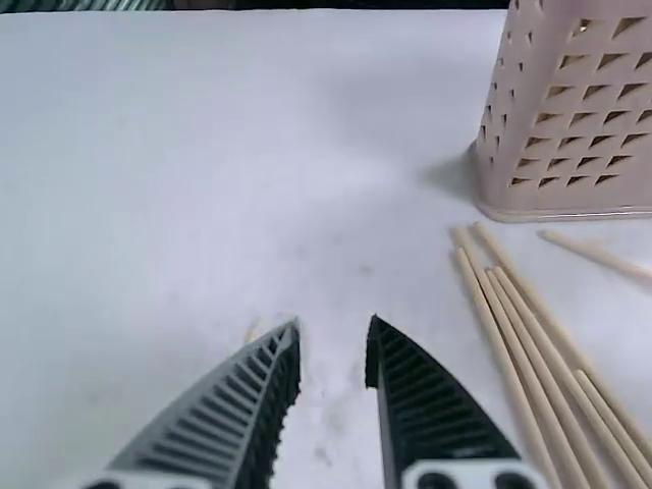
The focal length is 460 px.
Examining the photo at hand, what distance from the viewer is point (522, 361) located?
21.7 cm

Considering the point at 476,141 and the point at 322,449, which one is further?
the point at 476,141

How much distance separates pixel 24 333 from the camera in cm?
23.5

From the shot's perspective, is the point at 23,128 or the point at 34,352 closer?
the point at 34,352

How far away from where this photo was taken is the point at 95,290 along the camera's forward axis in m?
0.245

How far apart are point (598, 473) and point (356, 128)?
0.215 metres

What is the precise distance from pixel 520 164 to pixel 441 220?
0.049 metres

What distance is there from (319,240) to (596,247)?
146 mm

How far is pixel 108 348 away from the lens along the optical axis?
0.749 feet

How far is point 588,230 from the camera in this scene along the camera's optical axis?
0.249m

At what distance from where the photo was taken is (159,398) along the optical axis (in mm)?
215

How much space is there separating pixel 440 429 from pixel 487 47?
0.994ft

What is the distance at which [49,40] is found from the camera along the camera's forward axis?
0.350 metres

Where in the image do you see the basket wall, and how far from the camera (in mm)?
(571, 112), 204 mm

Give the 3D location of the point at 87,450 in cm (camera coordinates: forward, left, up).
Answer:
(20.5, 10.1, -9.4)

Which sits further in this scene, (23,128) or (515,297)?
(23,128)

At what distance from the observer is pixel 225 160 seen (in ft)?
0.933

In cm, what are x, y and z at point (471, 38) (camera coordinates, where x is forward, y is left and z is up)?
(32.9, -11.0, 14.2)
